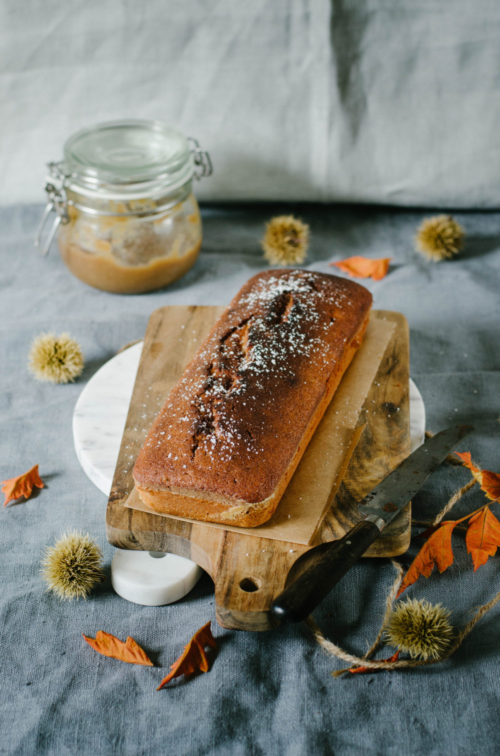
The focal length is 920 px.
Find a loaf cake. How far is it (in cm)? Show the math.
Pixel: (251, 398)
Edge pixels: (174, 514), (335, 276)
Apparent size = sqrt((335 - 174)^2 + (514 - 276)^2) = 287 px
Actual size: about 19.3 cm
Distance = focal length * actual size / apparent size = 920 * 19.3 / 287 = 61.9 cm
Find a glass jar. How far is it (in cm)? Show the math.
Pixel: (126, 206)
Edge pixels: (112, 290), (141, 121)
Apparent size = sqrt((141 - 112)^2 + (290 - 121)^2) = 171 px
Actual size: about 15.8 cm
Distance = focal length * actual size / apparent size = 920 * 15.8 / 171 = 85.0 cm
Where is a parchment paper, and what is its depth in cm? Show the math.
Pixel: (319, 452)
Edge pixels: (258, 533), (394, 325)
Apparent size = sqrt((394 - 258)^2 + (533 - 325)^2) = 249 px
Actual size: about 17.0 cm
Distance = focal length * actual size / apparent size = 920 * 17.0 / 249 = 62.8 cm
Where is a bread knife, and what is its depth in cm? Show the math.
Pixel: (364, 530)
Edge pixels: (276, 618), (461, 425)
Apparent size = sqrt((461 - 276)^2 + (618 - 425)^2) = 267 px
Actual size: about 16.4 cm
Distance = focal length * actual size / apparent size = 920 * 16.4 / 267 = 56.5 cm
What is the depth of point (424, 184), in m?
1.018
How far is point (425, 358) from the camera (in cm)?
80.9
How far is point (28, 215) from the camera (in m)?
1.046
